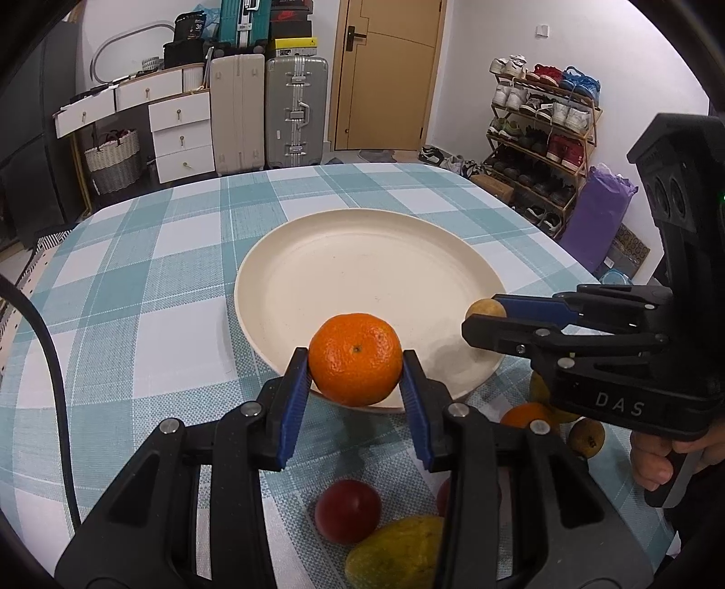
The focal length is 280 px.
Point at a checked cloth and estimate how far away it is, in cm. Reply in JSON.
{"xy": [135, 317], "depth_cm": 19.8}
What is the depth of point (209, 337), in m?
0.198
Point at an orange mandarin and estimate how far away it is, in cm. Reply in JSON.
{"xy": [356, 357], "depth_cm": 10.0}
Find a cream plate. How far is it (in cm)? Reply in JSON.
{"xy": [362, 267], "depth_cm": 26.7}
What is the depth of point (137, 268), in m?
0.245
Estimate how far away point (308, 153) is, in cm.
160.8
